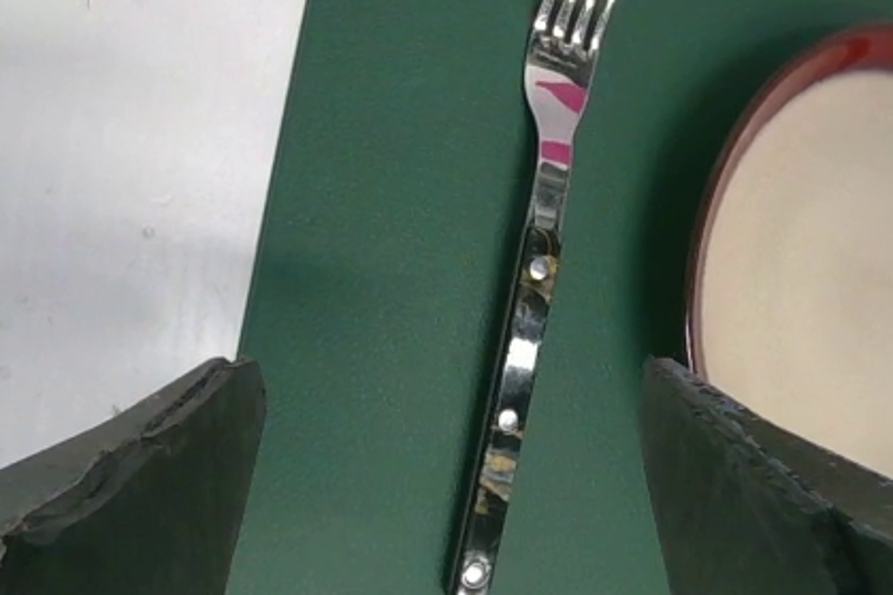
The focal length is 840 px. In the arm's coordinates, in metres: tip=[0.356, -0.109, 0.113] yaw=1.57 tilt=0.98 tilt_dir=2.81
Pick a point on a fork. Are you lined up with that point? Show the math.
Fork: pixel (563, 47)
Going straight down, the gripper lands at: (305, 348)
Gap right in the image ≈ 0.078 m
Gap up in the image ≈ 0.092 m
Image right, in the arm's axes = (cos(yaw), sin(yaw)) = (cos(1.57), sin(1.57)) = (0.001, 1.000)
Image up, in the arm's axes = (-sin(yaw), cos(yaw)) = (-1.000, 0.001)
Move = gap right * image right + gap up * image up = 0.078 * (0.001, 1.000) + 0.092 * (-1.000, 0.001) = (-0.092, 0.078) m
Target = tip + move = (0.356, -0.109) + (-0.092, 0.078) = (0.264, -0.031) m
Length of the move = sqrt((-0.092)^2 + 0.078^2) = 0.121 m
Lined up (within 0.02 m)? 0.121 >= 0.02, so no
